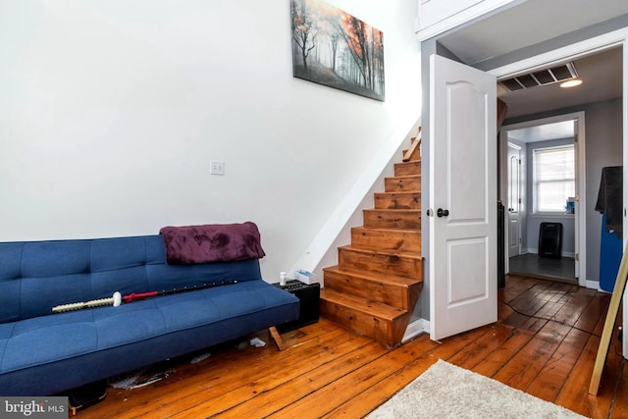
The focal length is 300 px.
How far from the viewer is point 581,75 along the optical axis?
2.82m

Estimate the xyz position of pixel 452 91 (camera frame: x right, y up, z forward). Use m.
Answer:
(1.04, 0.88, 2.23)

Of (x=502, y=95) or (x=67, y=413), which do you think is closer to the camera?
(x=67, y=413)

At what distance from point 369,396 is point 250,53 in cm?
272

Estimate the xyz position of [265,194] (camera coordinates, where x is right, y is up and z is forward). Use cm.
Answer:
(-44, 13, 273)

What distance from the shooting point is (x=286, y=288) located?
2.42m

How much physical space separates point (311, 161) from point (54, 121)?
1.98 meters

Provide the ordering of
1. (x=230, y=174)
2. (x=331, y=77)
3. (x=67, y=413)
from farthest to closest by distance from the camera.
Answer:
(x=331, y=77), (x=230, y=174), (x=67, y=413)

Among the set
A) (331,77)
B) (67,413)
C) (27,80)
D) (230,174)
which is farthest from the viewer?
(331,77)

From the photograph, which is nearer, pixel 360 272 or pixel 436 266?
pixel 436 266

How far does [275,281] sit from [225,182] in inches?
40.3

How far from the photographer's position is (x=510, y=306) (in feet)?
9.53

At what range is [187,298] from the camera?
1841 millimetres

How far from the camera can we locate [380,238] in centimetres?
282

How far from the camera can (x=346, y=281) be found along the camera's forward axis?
8.70 feet

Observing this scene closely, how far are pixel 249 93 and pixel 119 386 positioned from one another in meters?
2.27

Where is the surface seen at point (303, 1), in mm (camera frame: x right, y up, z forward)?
(-102, 2061, 2957)

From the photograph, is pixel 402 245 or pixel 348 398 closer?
pixel 348 398

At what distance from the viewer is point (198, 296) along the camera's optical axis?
1.89m

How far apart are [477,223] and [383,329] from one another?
3.65 feet

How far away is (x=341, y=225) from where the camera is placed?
3.04 meters

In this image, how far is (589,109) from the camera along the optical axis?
3635mm

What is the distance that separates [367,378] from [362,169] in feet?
7.56
